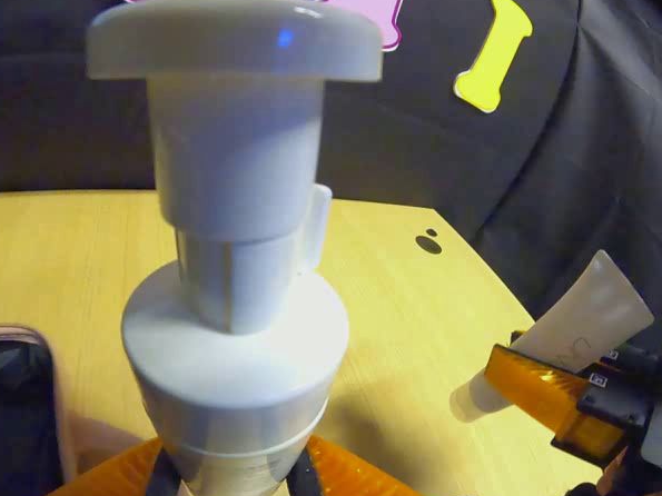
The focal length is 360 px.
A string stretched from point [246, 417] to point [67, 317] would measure 13.0 inches.
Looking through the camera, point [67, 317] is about 10.9 inches away.
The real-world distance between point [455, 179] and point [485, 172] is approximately 3.9 inches.
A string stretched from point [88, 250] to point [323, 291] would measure 15.6 inches.
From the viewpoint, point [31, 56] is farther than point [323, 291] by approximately 5.9 inches.
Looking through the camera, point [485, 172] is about 30.3 inches away.
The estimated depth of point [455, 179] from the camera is 29.3 inches.
